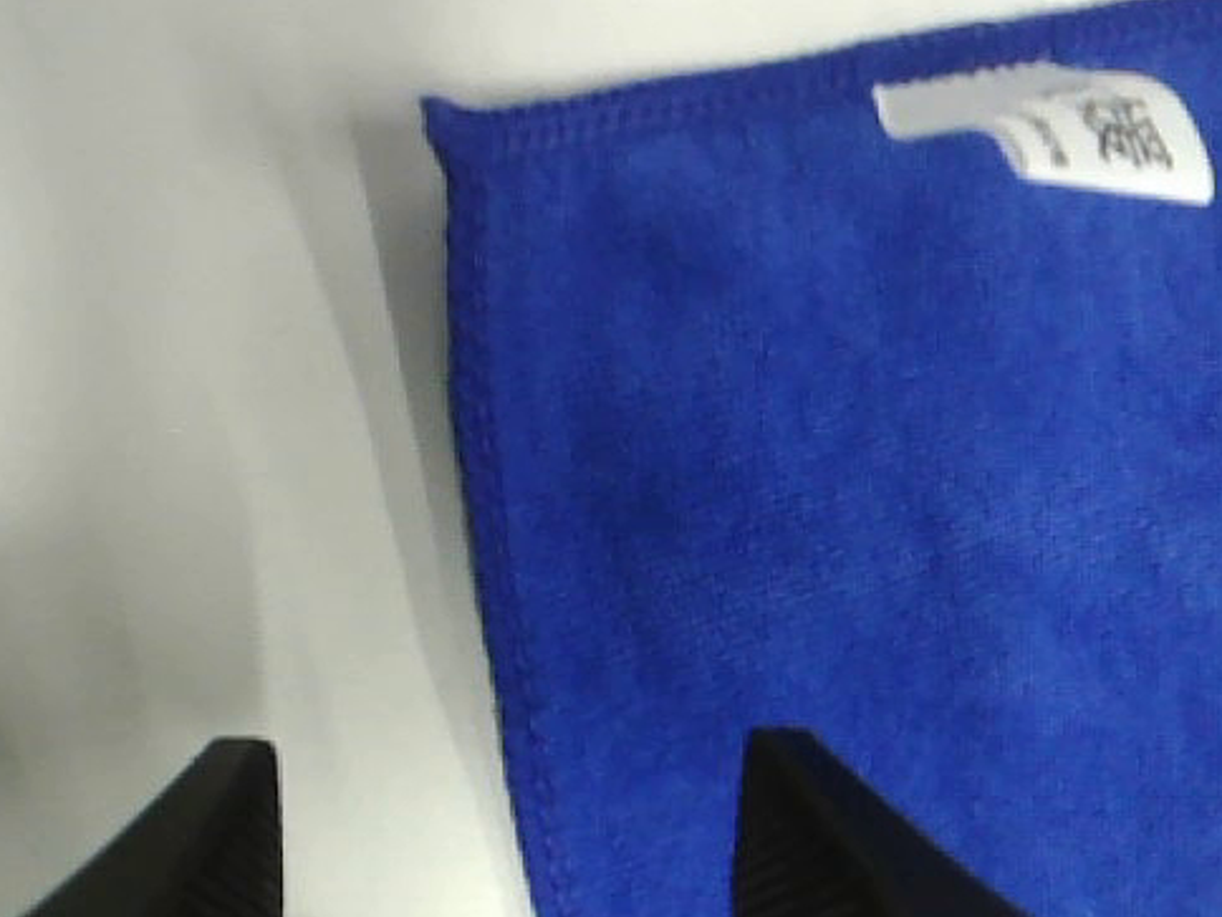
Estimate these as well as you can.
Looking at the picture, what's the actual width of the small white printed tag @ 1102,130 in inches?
0.6 inches
